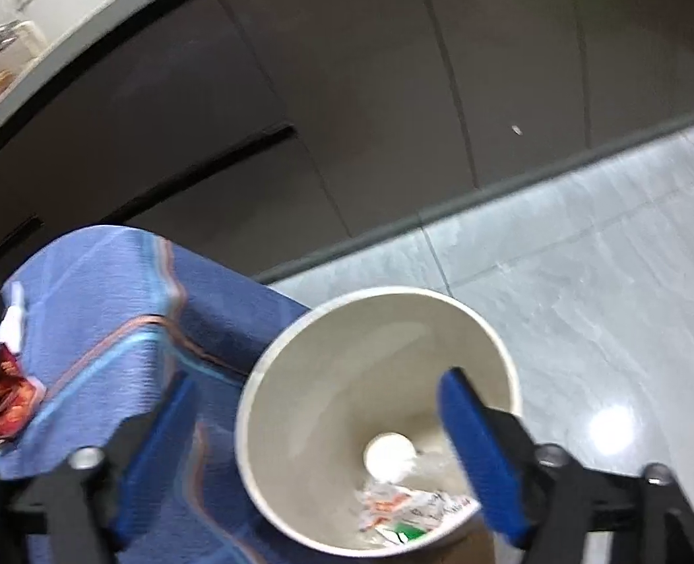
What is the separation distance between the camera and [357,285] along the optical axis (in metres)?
0.98

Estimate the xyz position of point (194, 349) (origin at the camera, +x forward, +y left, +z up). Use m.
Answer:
(0.291, 0.115, -0.052)

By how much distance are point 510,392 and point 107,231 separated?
0.38 meters

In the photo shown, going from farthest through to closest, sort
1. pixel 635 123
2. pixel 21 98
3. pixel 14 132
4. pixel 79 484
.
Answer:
pixel 635 123
pixel 14 132
pixel 21 98
pixel 79 484

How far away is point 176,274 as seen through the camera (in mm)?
318

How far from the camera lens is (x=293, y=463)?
32.2cm

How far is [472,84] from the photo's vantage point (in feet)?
2.41

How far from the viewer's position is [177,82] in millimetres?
645

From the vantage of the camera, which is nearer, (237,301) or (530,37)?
(237,301)

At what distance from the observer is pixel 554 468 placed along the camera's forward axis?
6.9 cm

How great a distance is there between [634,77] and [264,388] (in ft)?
3.51

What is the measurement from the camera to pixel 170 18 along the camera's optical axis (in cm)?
55.1

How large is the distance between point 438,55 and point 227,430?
73.0 centimetres

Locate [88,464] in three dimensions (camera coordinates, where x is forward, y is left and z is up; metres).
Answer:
(0.065, 0.053, -0.038)

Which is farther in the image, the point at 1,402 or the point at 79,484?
the point at 1,402

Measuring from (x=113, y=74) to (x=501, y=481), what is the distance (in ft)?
2.72

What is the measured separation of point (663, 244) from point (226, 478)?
94.1cm

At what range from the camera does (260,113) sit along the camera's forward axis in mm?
726

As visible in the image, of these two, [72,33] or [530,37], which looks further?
[530,37]

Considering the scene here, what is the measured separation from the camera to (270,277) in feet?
3.49

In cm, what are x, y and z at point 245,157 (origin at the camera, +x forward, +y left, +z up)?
(79.3, 20.9, 25.6)

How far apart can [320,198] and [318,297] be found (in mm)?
249

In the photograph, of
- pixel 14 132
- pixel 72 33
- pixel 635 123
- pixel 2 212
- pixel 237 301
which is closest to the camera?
pixel 237 301
